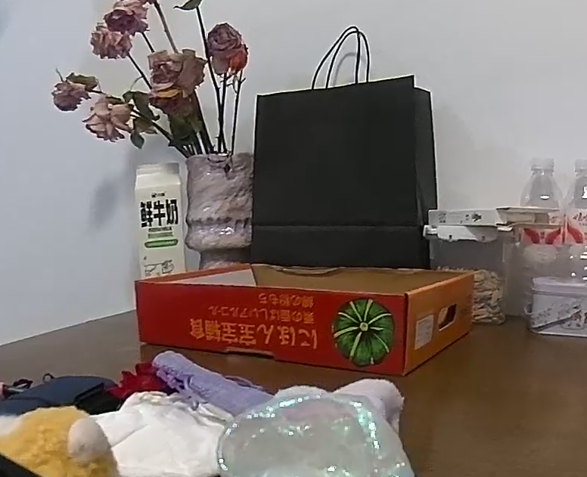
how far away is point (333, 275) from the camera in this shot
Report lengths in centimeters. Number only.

74.3

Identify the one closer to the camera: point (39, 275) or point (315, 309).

point (315, 309)

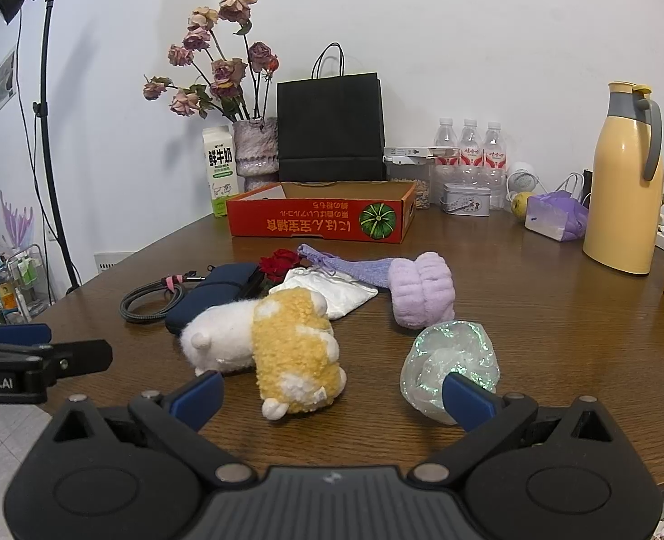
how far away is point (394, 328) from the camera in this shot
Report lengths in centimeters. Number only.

30.3

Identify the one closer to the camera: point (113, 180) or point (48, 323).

point (48, 323)

